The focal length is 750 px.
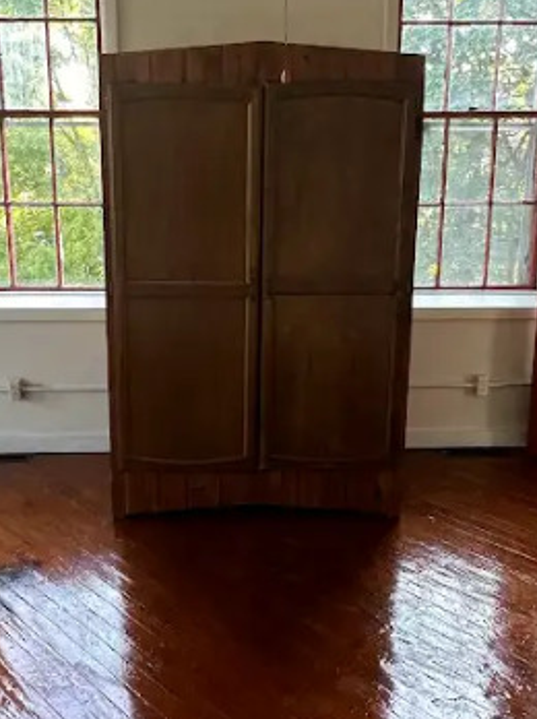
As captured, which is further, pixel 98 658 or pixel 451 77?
pixel 451 77

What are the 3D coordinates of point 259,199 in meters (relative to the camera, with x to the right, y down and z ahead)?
(-0.04, -0.60, 2.73)

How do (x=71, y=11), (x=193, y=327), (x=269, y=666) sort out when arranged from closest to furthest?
(x=269, y=666) → (x=193, y=327) → (x=71, y=11)

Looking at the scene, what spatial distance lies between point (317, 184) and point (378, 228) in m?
0.29

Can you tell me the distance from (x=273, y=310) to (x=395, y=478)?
2.80ft

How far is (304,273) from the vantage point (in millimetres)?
2840

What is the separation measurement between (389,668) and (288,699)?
33cm

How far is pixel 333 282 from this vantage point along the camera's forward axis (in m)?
2.86

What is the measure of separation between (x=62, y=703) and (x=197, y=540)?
91 cm

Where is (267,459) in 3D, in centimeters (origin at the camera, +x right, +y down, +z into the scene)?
(-1, 38, 306)

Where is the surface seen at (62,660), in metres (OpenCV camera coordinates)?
(-0.62, 0.88, 2.32)

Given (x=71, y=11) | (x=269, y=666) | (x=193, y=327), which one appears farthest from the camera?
(x=71, y=11)

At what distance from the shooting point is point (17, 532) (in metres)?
3.01

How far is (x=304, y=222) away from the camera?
2.78 m

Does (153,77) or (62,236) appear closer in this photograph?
(153,77)

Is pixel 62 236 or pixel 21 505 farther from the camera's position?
pixel 62 236

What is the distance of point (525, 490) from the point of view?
11.3ft

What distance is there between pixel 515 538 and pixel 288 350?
1.15 metres

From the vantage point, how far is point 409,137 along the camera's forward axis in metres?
2.73

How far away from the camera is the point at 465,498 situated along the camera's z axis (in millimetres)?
3360

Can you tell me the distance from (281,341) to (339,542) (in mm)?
801

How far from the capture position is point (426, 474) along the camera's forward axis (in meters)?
3.59

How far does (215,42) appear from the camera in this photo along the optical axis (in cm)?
322
